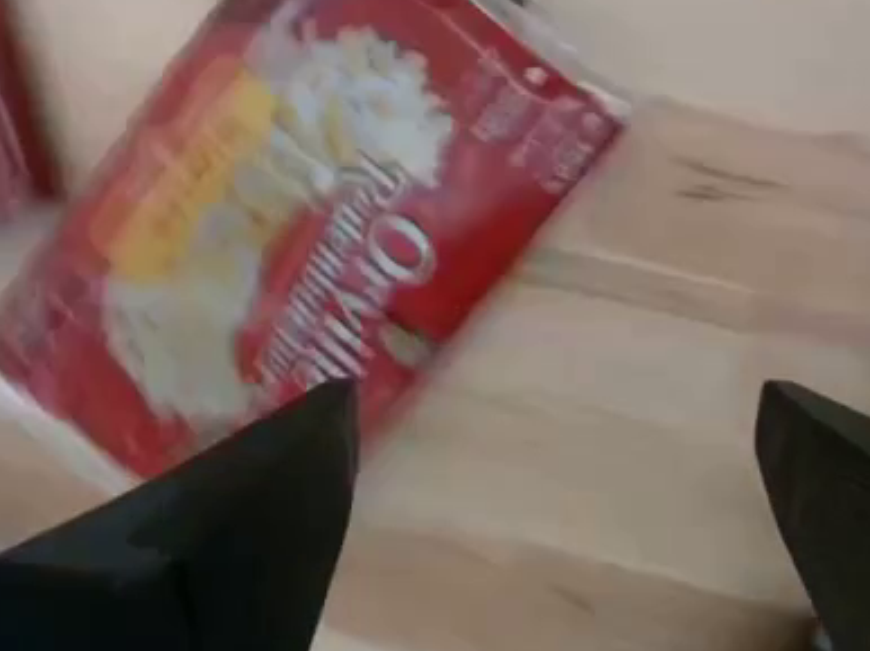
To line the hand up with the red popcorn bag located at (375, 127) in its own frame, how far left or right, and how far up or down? In the end effector's frame, pointing the fingers straight at the red popcorn bag located at (375, 127) calls for a shift of 3.7cm to the left and 3.1cm up.
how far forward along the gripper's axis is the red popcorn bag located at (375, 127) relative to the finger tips In the gripper's forward direction, the gap from the tips to the red popcorn bag located at (375, 127) measures 7.4cm.
